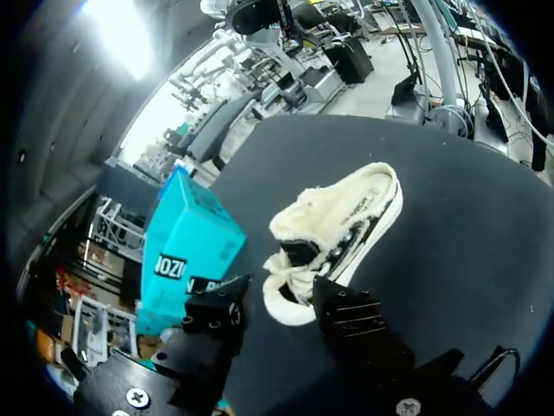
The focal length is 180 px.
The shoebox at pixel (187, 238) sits 0.316 metres from the camera.
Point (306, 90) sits 1.677 metres from the camera.
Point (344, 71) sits 1.551 metres from the camera.
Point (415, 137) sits 0.240 metres from the camera.
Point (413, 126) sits 0.250 metres from the camera.
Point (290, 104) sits 2.114 metres from the camera.
